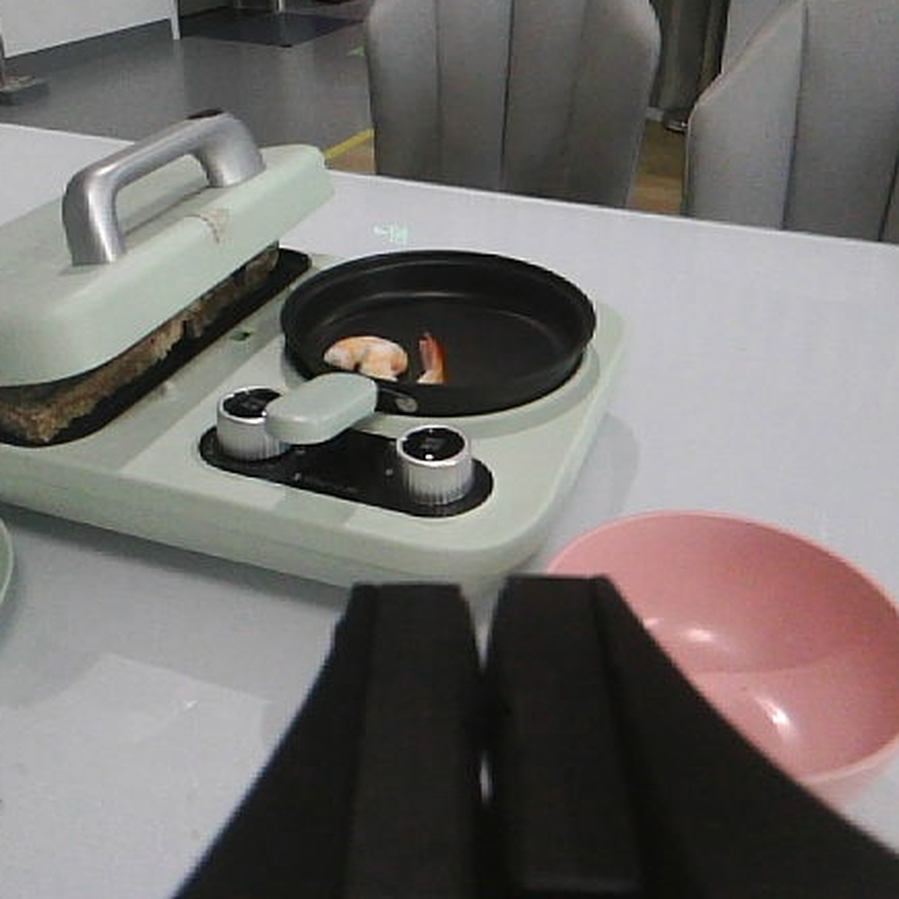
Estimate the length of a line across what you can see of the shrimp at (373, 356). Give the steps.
Physical size ≈ 4.1 cm
Edge pixels: (333, 345), (408, 366)
Size in pixels = √((408 - 333)² + (366 - 345)²) = 78 px
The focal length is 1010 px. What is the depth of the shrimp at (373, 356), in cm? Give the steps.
Depth = focal length · physical size / size in pixels = 1010 · 4.1 / 78 = 53.1 cm
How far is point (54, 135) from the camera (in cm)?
107.2
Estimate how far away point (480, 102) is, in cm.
178.2
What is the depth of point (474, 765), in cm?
8.3
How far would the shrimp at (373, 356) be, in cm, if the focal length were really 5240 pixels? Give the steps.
Depth = focal length · physical size / size in pixels = 5240 · 4.1 / 78 = 275.4 cm
